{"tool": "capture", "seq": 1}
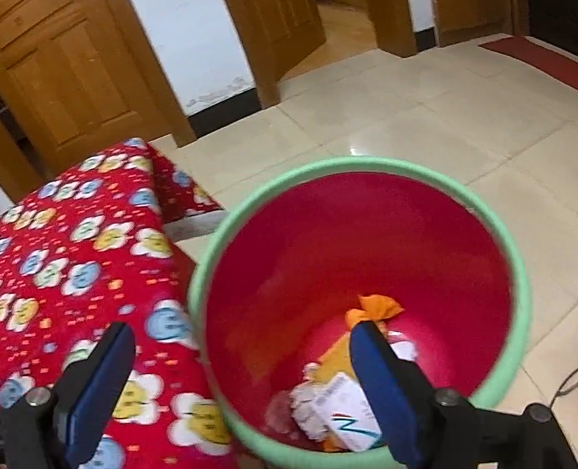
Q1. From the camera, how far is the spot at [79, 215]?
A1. 33.5 cm

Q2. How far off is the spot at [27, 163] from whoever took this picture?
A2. 147.1 cm

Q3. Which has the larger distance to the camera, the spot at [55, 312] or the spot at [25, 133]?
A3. the spot at [25, 133]

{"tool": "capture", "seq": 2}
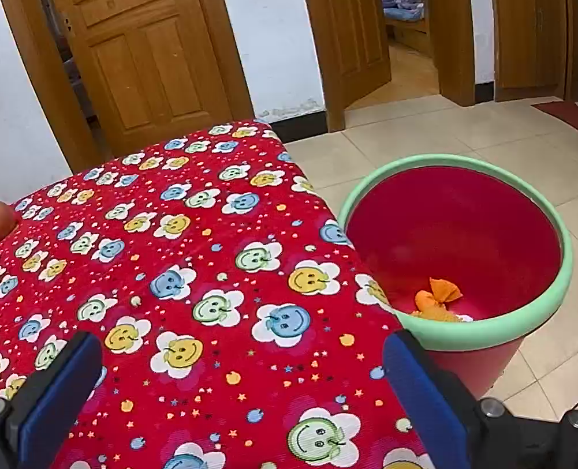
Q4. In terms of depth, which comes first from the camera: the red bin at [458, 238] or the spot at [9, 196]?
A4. the red bin at [458, 238]

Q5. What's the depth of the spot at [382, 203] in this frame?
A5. 40.1 cm

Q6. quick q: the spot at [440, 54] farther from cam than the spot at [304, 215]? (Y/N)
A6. Y

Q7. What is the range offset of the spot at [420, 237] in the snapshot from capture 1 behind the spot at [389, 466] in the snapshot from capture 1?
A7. 17.4 cm

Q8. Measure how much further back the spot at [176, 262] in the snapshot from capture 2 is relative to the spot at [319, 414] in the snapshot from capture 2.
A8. 11.9 cm

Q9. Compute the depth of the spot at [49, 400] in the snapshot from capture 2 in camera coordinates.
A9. 6.5 cm

